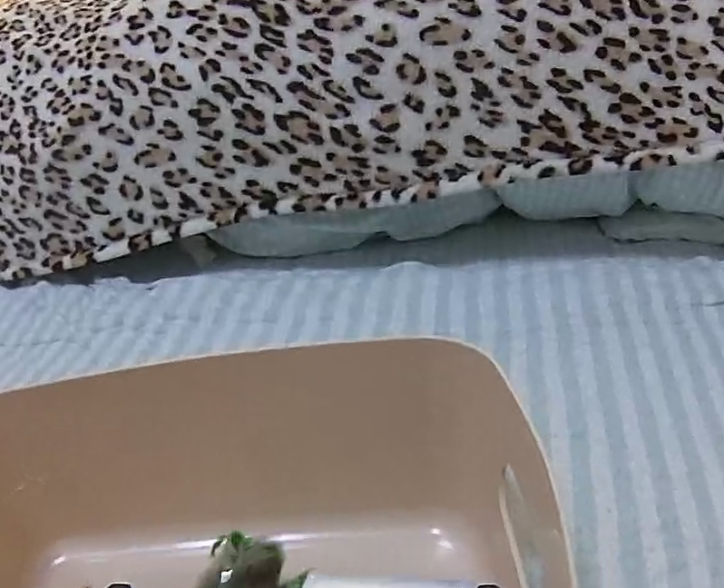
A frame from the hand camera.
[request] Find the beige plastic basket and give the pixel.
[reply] [228, 386]
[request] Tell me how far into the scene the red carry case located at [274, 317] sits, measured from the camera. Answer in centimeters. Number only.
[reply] Not found
